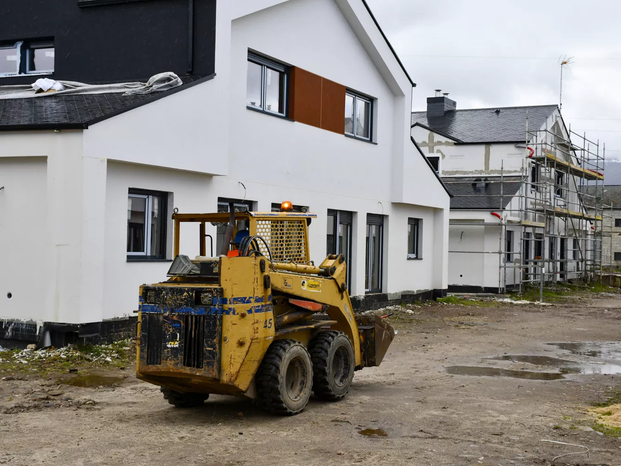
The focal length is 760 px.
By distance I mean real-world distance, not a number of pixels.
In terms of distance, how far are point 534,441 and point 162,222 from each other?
836cm

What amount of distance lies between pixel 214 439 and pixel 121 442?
34.3 inches

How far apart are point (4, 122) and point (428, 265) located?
15.9 meters

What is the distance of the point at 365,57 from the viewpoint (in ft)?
68.7

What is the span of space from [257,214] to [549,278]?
29.1m

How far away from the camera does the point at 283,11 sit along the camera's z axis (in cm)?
1713

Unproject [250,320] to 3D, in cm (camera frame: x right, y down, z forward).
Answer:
(-62, 91, 787)

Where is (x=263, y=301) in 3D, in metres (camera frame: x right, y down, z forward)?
(-0.50, 0.72, 8.06)

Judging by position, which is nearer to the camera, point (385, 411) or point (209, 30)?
point (385, 411)

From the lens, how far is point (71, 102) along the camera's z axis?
13.2 meters

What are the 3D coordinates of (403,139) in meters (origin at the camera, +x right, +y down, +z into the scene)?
(2.70, -2.73, 22.15)

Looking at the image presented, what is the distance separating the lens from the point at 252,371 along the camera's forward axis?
7954 mm

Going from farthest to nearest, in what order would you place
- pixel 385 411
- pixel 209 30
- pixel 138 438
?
pixel 209 30, pixel 385 411, pixel 138 438

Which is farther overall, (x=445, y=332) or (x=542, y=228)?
(x=542, y=228)

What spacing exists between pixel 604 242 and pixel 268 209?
158 ft

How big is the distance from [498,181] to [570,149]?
773 centimetres

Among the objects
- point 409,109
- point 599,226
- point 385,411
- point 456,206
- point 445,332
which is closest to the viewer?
point 385,411

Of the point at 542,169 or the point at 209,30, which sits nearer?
the point at 209,30

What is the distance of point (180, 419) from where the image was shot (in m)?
8.21

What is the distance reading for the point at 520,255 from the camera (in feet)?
103

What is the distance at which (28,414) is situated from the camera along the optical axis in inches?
325

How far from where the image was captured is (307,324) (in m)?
9.13

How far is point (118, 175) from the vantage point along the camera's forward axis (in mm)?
12604
